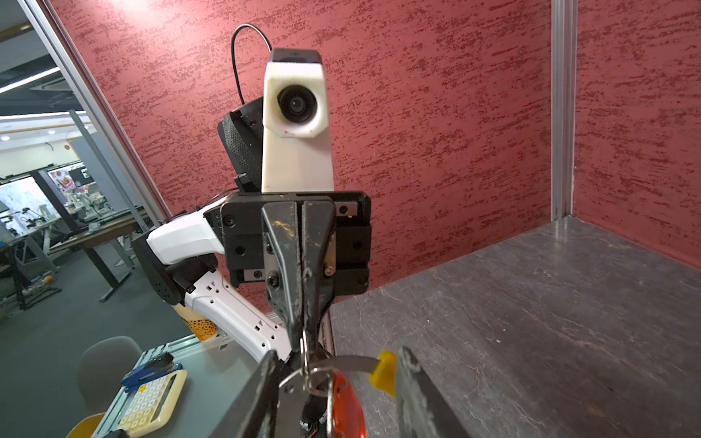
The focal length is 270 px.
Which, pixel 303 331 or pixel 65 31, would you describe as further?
pixel 65 31

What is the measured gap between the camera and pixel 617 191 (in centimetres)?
66.5

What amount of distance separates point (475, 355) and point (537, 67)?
0.637 metres

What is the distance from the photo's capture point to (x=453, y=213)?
777 mm

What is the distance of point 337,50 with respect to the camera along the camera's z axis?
1.890 feet

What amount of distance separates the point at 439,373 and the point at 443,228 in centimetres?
38.1

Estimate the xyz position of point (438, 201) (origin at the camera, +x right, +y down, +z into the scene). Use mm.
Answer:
(239, -46, 754)

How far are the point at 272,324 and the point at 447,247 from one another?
0.557 meters

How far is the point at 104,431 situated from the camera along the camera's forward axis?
58.1 cm

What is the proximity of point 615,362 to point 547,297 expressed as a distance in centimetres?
14.4

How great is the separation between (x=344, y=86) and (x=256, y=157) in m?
0.441

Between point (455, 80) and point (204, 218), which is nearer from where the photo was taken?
point (204, 218)

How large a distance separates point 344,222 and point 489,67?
654mm

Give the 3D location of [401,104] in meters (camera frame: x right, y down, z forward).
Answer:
(0.120, -0.255, 0.643)

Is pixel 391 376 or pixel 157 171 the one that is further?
pixel 157 171

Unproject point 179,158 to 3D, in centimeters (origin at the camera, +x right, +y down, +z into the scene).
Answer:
(-39.7, -13.2, 59.4)

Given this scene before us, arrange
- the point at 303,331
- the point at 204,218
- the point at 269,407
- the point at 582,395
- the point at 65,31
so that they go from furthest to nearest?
1. the point at 65,31
2. the point at 582,395
3. the point at 204,218
4. the point at 303,331
5. the point at 269,407

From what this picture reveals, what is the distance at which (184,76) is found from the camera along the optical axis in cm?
53.9

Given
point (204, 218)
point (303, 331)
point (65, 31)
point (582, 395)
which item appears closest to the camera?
point (303, 331)

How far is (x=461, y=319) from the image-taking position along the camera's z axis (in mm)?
599

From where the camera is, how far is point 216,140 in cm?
59.6

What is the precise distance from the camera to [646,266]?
58.7cm

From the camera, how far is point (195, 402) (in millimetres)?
594
